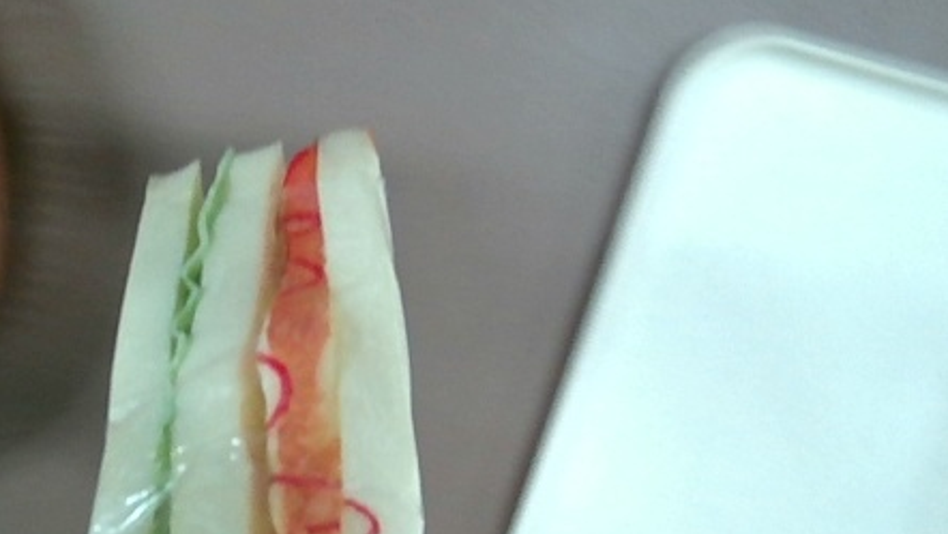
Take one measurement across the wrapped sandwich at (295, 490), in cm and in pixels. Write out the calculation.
Physical span ≈ 4.0 cm
Edge pixels: (97, 490), (419, 490)
Span in pixels = 419 − 97 = 322 px
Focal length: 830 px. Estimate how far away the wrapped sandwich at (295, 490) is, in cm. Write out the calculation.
Distance from the camera = focal length × physical span / span in pixels = 830 × 4.0 / 322 = 10.3 cm
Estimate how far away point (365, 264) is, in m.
0.112
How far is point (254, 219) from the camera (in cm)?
11.6
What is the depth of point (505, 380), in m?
0.363
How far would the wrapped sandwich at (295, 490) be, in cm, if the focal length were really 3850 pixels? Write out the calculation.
Distance from the camera = focal length × physical span / span in pixels = 3850 × 4.0 / 322 = 47.8 cm
